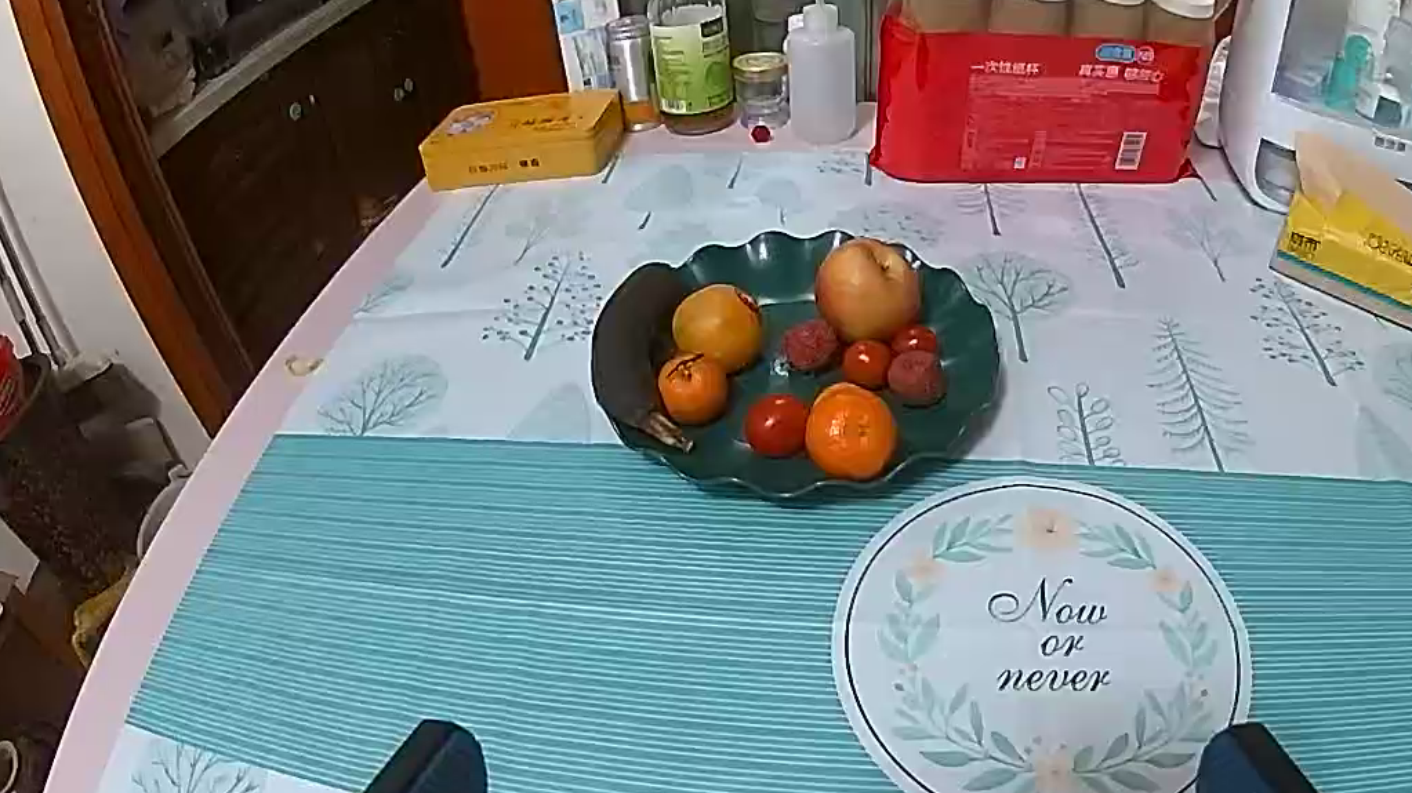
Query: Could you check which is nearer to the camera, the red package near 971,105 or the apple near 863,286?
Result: It looks like the apple is nearer.
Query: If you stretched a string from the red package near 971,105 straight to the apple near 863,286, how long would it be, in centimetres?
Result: That's roughly 24.5 cm.
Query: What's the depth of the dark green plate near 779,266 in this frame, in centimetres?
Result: 56.6 cm from the camera.
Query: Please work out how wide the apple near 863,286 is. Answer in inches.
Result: 2.5 in, roughly.
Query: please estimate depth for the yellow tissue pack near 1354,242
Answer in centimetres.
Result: Looks like 54.1 cm.
